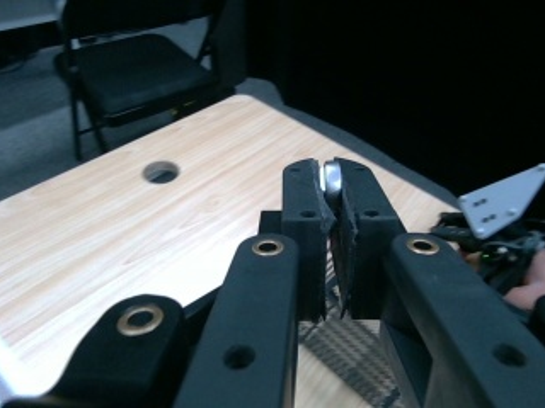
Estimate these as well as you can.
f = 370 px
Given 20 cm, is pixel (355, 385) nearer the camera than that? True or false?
false
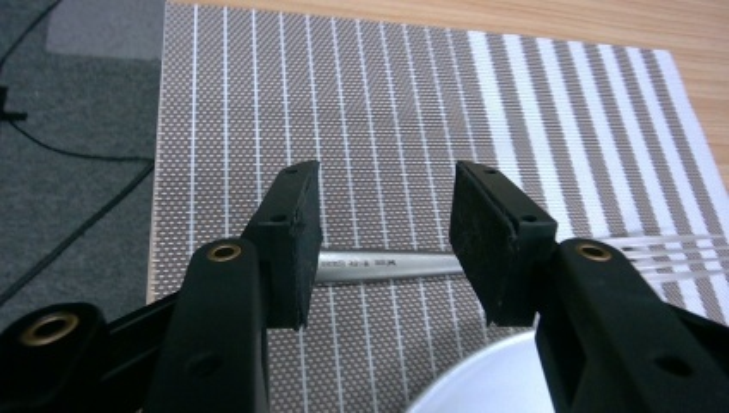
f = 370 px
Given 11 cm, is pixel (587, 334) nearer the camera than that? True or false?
true
